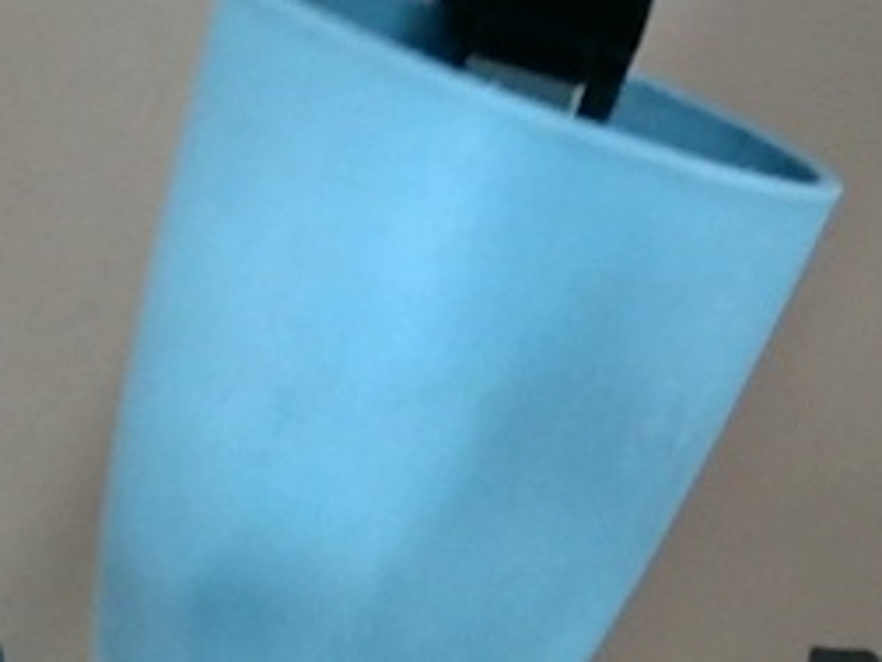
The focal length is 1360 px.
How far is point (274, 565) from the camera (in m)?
0.14
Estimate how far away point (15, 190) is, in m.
0.61
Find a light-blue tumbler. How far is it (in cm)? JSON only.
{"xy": [453, 334], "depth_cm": 13.4}
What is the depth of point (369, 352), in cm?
13.6
